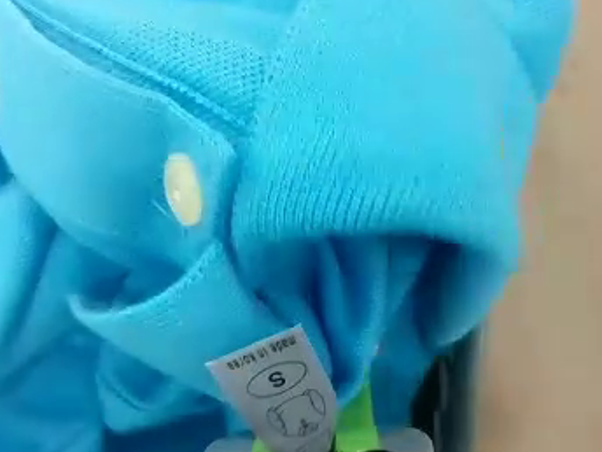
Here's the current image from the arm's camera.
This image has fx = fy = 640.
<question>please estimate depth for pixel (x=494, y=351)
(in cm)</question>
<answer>About 25.6 cm.</answer>
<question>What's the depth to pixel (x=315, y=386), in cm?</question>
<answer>Approximately 10.3 cm.</answer>
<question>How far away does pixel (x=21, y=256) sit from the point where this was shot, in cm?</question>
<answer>The depth is 12.3 cm.</answer>
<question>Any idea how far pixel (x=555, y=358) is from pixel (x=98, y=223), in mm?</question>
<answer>208 mm</answer>
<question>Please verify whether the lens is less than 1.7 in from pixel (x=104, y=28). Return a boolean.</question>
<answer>false</answer>
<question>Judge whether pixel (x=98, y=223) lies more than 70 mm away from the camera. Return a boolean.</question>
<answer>true</answer>
